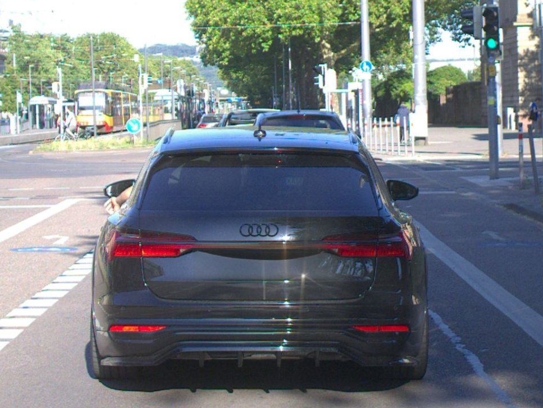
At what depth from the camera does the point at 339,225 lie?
387 inches

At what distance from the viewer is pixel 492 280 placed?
17.0 m

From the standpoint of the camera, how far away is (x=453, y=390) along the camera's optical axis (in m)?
10.6

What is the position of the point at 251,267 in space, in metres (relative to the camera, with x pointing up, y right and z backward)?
(-0.31, -0.10, -9.84)

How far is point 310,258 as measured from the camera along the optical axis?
9939 mm

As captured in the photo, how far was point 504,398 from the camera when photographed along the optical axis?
412 inches

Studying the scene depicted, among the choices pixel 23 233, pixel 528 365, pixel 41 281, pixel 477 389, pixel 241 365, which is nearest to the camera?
pixel 241 365

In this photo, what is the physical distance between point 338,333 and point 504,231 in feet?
44.2

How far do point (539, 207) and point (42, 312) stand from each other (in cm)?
1323

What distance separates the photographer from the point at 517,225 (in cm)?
2389

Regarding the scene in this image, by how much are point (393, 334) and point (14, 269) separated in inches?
353

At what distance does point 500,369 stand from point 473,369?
0.52ft

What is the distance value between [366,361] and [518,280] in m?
7.24

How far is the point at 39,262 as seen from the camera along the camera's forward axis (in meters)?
19.1

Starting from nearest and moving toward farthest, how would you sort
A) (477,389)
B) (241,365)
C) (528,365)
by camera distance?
(241,365), (477,389), (528,365)

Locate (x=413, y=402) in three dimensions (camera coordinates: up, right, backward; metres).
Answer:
(-1.02, 0.73, -10.11)

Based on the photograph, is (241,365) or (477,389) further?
(477,389)

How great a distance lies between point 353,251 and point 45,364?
8.81 ft

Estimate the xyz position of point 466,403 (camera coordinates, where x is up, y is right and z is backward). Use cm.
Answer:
(-103, 102, -1021)

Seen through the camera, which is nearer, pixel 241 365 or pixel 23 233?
pixel 241 365

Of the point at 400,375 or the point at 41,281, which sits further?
the point at 41,281

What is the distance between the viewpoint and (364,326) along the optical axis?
384 inches

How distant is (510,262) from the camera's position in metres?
18.8
